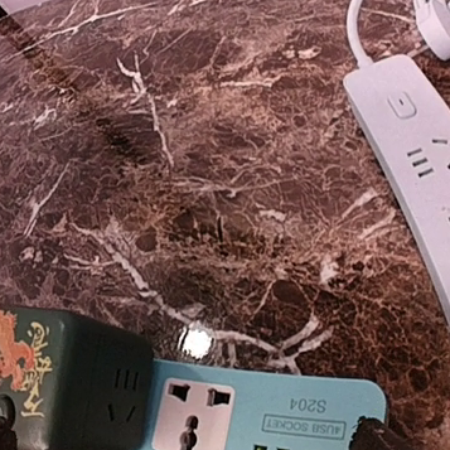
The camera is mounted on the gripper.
> Which side of the image centre has room free of the dark green plug, left or right?
right
> If a tool sweeps the teal plastic power strip rightward in the camera image, does the teal plastic power strip get closer to the dark green plug?
no
